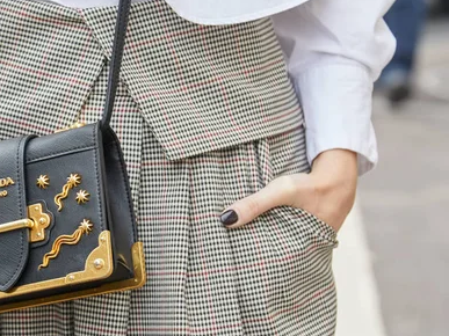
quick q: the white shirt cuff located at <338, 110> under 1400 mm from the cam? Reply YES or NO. NO
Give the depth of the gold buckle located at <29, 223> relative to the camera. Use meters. 1.741 m
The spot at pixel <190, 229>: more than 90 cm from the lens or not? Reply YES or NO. YES
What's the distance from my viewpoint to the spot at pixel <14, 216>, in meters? 1.752 m
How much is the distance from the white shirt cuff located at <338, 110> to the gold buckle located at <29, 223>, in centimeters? 38.5 cm
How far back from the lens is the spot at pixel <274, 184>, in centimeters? 182.6 cm
